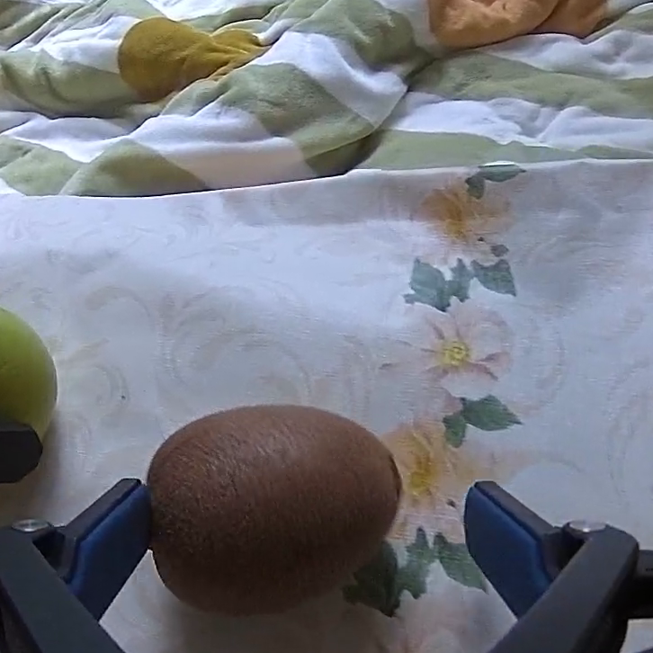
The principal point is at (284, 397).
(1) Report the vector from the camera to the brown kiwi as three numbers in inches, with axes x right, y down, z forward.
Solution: (-0.3, 1.2, 4.8)
